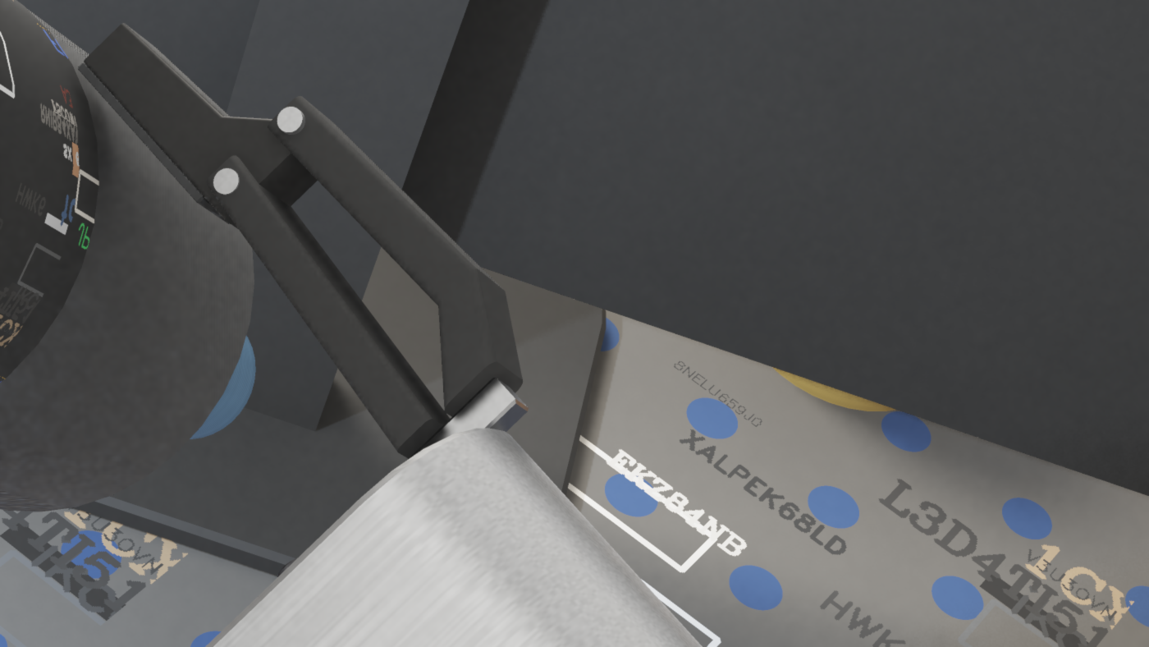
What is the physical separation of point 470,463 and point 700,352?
0.583m

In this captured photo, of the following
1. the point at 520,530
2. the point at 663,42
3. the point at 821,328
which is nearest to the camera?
the point at 520,530

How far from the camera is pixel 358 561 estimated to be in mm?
499

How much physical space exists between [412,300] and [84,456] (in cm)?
45.3

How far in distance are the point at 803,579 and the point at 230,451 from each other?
0.631 feet

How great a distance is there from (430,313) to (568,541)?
546 millimetres

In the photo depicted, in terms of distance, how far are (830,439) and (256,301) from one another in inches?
8.71

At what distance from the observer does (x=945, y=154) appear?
0.911m

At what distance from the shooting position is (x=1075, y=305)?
94.1 cm

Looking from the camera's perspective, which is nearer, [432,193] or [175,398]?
[175,398]

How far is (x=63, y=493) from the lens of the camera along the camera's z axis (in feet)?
2.008

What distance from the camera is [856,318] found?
37.78 inches

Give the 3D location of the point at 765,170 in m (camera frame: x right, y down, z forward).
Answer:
(0.056, -0.045, 0.926)

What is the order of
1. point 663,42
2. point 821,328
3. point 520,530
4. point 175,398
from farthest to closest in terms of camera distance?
point 821,328 > point 663,42 > point 175,398 > point 520,530

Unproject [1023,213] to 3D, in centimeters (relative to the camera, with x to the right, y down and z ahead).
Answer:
(13.1, -3.2, 92.1)

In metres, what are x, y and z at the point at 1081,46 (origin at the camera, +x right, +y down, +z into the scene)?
(0.141, -0.077, 0.877)

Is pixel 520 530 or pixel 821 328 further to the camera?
pixel 821 328

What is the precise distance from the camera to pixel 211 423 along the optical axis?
2.291ft

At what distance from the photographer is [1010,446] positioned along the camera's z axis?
0.985m

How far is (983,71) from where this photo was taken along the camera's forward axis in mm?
889

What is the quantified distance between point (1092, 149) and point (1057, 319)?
0.218 ft

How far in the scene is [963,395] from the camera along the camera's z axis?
3.194ft
